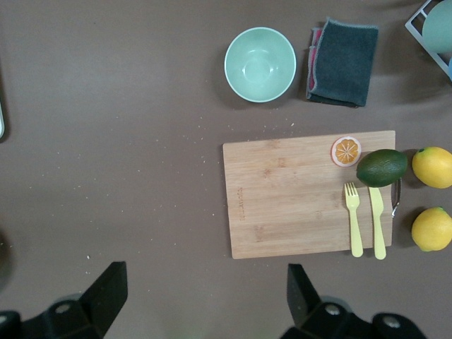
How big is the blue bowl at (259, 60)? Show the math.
Physical size ≈ 12.0 cm
Edge pixels: (260, 27), (260, 102)
Size in pixels = 102 - 27 = 75 px
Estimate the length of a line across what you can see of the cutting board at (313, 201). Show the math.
Physical size ≈ 23.6 cm
Edge pixels: (308, 137), (317, 252)
Size in pixels = √((317 - 308)² + (252 - 137)²) = 115 px
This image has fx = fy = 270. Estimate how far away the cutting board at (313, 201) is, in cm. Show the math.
Distance from the camera = focal length × physical size / size in pixels = 270 × 23.6 / 115 = 55.4 cm
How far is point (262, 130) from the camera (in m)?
0.53
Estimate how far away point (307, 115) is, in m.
0.52
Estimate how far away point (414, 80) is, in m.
0.51
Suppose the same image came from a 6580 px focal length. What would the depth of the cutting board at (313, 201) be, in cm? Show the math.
Distance from the camera = focal length × physical size / size in pixels = 6580 × 23.6 / 115 = 1350.3 cm
